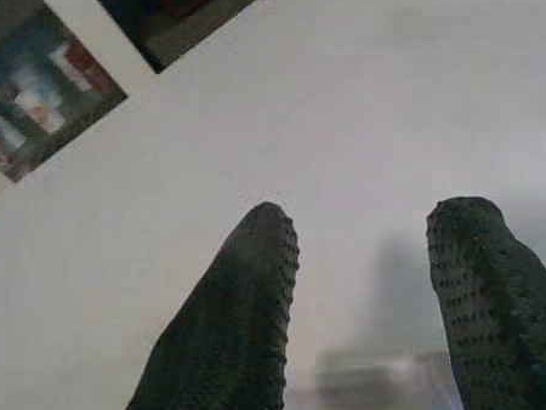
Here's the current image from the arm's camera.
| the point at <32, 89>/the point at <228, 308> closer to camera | The point at <228, 308> |
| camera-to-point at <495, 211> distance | 3.3 in |
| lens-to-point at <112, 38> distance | 32.7 in |
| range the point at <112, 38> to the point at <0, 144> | 10.6 in |
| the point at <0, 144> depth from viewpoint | 34.7 in |
